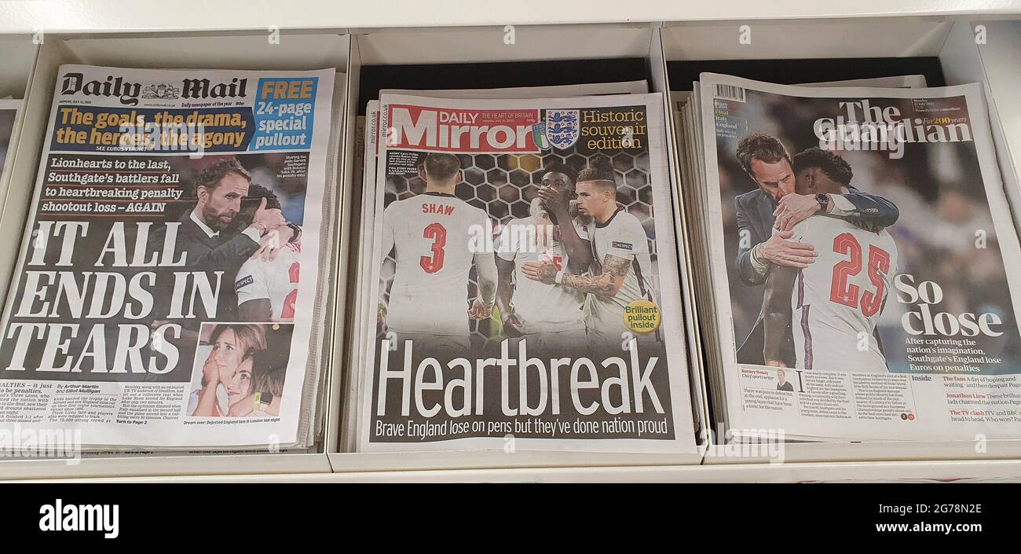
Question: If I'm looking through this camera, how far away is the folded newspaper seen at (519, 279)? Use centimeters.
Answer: 94.0cm.

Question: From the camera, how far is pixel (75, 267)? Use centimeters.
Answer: 93.2cm.

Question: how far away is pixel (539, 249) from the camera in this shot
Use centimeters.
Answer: 95.4cm.

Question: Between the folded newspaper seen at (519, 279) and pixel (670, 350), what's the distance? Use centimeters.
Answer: 15.6cm.

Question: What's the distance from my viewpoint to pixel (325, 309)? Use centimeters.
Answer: 92.2cm.

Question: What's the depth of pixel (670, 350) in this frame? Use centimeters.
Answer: 90.2cm.

